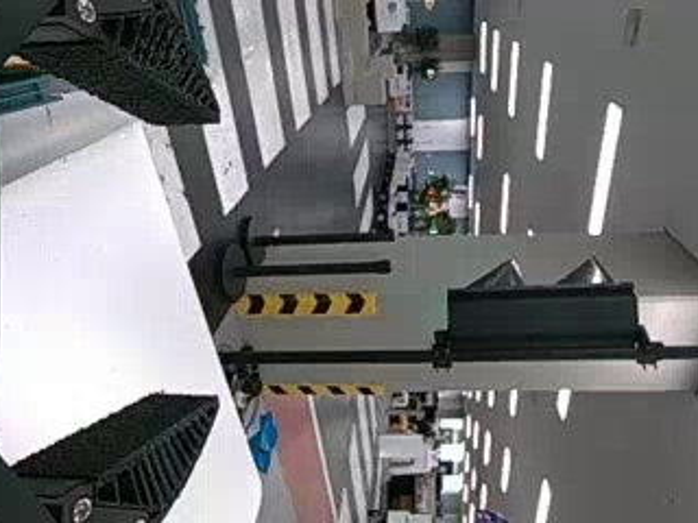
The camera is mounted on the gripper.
**Would you say the surface at (326,40) is behind the surface at (690,386), depth-wise, from the camera's view?**
Yes.

**how far apart the surface at (611,500) and the surface at (417,458)**
6.08 m.

**Which is the closer of the two, the surface at (284,497) or the surface at (552,205)?**
The surface at (284,497).

**What's the depth to the surface at (417,458)?**
9.58 m.

**What's the distance to the surface at (452,491) from the camera position?**
11.92 m.

**Can you tell if the surface at (611,500) is more than 9 m away from the camera?**
No.

**Could you work out the distance between the surface at (284,497) and the surface at (326,40)?**
4.56 m.

